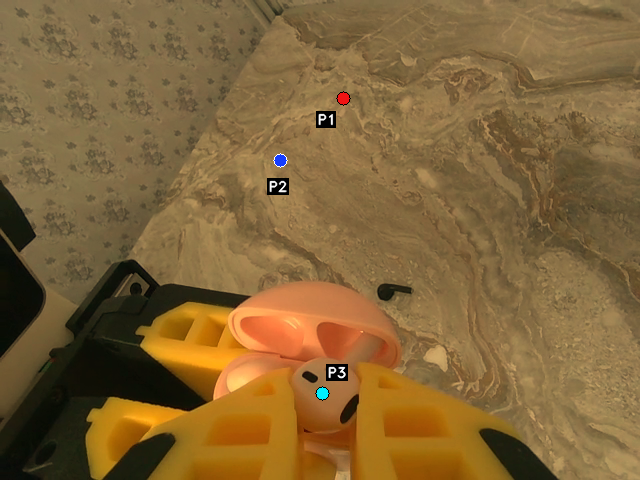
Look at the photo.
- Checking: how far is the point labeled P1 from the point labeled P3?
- Approximately 19.2 in
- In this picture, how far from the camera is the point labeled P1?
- Approximately 20.3 in
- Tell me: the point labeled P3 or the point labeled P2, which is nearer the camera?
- The point labeled P3
